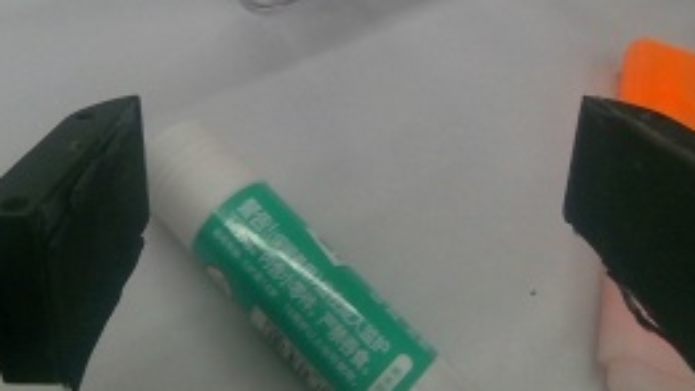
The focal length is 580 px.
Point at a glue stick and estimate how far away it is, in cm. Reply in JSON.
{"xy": [374, 371], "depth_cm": 11.8}
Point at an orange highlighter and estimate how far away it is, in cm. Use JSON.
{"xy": [648, 376], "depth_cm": 13.4}
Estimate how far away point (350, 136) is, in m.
0.182
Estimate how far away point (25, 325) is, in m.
0.066
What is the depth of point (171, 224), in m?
0.144
